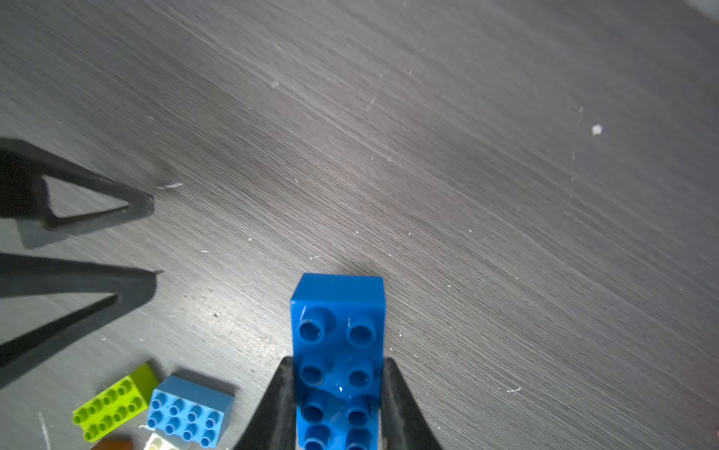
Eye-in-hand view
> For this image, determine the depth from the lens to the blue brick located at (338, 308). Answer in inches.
3.1
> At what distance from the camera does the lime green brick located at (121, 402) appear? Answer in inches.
8.5
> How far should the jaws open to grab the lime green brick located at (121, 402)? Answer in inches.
1.2
